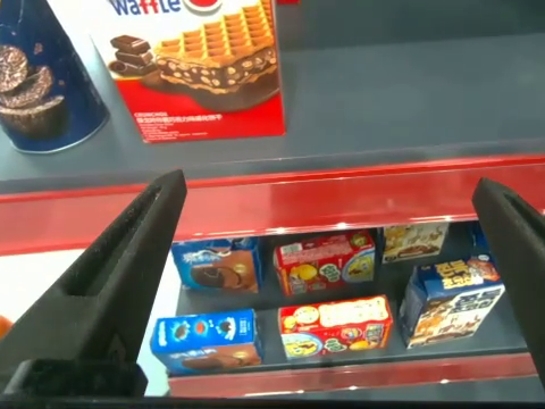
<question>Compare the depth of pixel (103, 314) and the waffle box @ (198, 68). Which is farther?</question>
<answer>The waffle box @ (198, 68) is further away.</answer>
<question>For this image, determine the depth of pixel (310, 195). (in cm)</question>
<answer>Close to 22.8 centimetres.</answer>
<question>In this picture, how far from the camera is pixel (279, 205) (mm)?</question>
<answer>Its depth is about 232 millimetres.</answer>
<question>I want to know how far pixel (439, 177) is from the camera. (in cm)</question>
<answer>About 21.9 centimetres.</answer>
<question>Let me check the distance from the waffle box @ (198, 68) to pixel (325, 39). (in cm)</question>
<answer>The distance is about 15.3 centimetres.</answer>
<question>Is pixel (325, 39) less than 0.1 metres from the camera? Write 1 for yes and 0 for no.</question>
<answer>0</answer>
